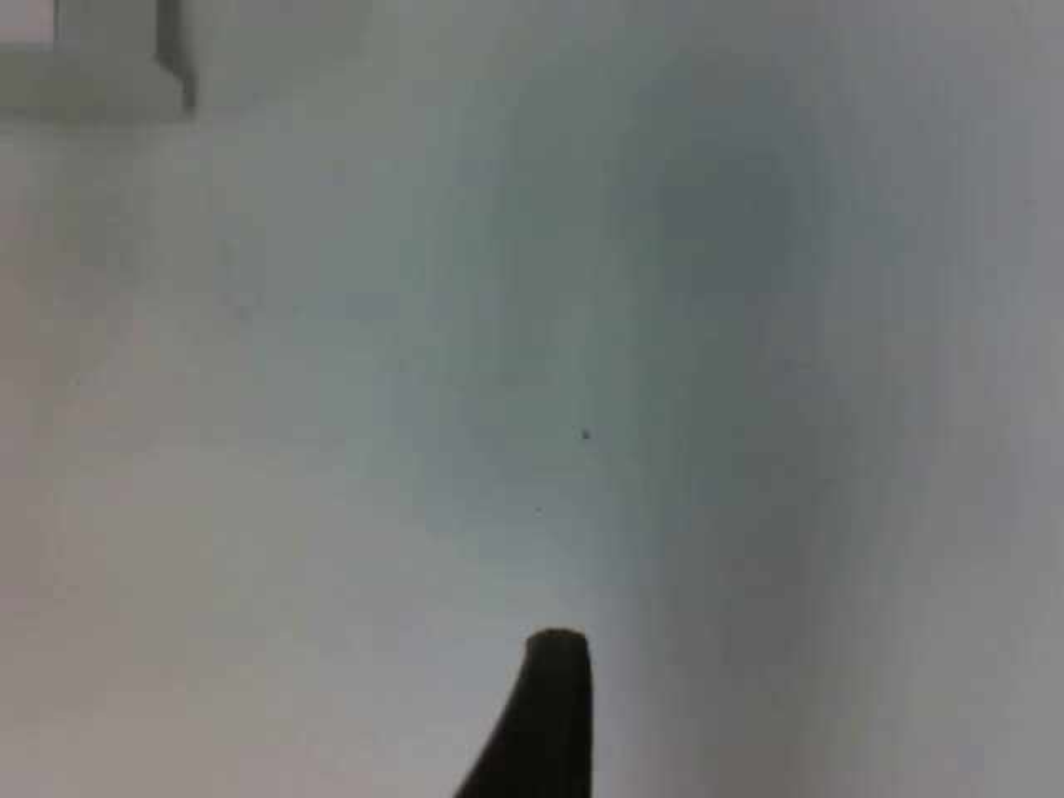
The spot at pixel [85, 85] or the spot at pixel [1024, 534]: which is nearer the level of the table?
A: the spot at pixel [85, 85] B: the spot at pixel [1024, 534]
B: the spot at pixel [1024, 534]

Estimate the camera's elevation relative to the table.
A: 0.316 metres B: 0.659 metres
A: 0.316 metres

